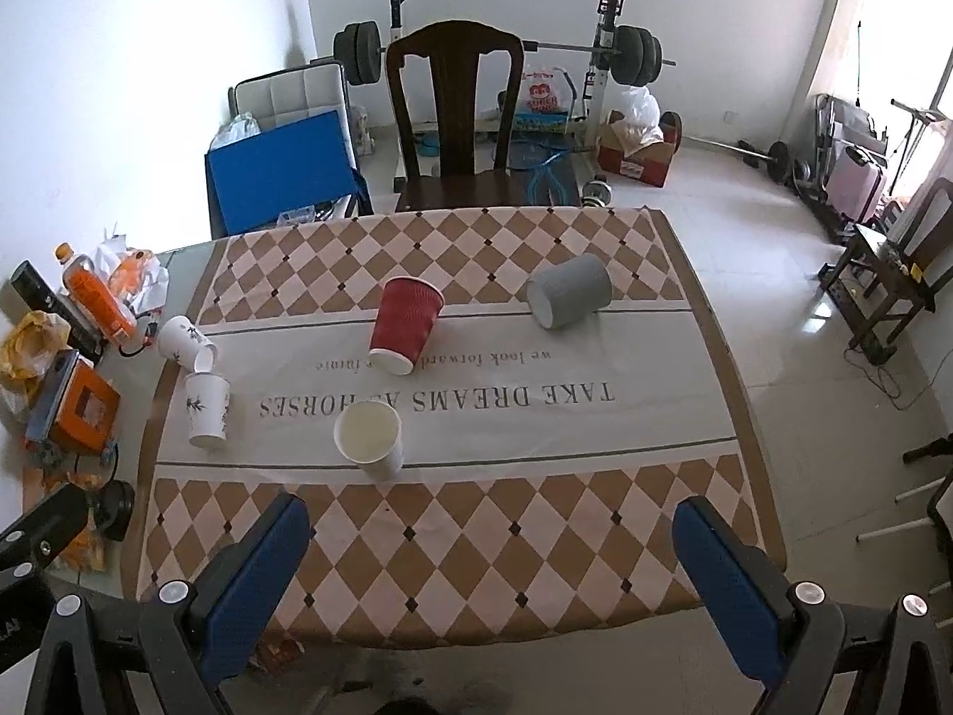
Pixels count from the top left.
Is the 2 in opening of the gripper too small for the grey cup @ (573,288)? Write 1 for yes and 0 for no.
=> 1
The grey cup @ (573,288) is the destination. Which way should the printed white cup @ (207,391) be pushed: left or right?
=> right
To reach the printed white cup @ (207,391), does the red cup @ (412,305) need to go left or right, judging by the image?
=> left
With an aperture of 6.6 in, is the gripper too narrow for the red cup @ (412,305)? Write 1 for yes and 0 for no.
=> 0
